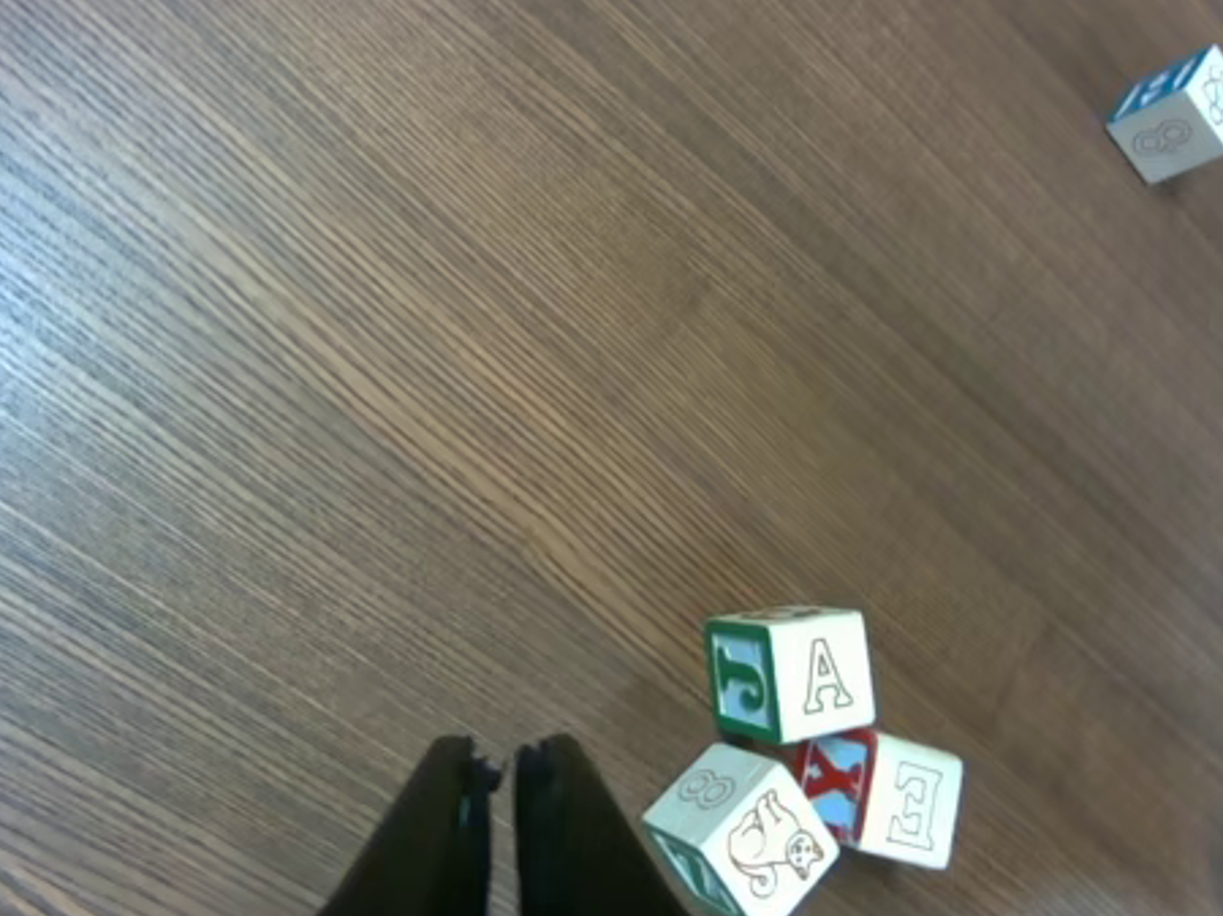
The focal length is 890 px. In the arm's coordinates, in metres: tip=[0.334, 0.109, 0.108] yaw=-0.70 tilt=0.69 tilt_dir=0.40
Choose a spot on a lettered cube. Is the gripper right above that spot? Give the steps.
Lettered cube: pixel (789, 653)
Spot straight below the gripper: (328, 682)
Gap right in the image ≈ 0.110 m
Gap up in the image ≈ 0.008 m
Image right, in the arm's axes = (cos(yaw), sin(yaw)) = (cos(-0.70), sin(-0.70)) = (0.765, -0.644)
Image up, in the arm's axes = (-sin(yaw), cos(yaw)) = (0.644, 0.765)
Move = gap right × image right + gap up × image up = 0.110 × (0.765, -0.644) + 0.008 × (0.644, 0.765) = (0.089, -0.065) m
Goal = tip + move = (0.334, 0.109) + (0.089, -0.065) = (0.423, 0.044) m
Length of the move = √(0.089² + (-0.065)²) = 0.110 m
Lined up (within 0.02 m)? 0.110 ≥ 0.02, so no
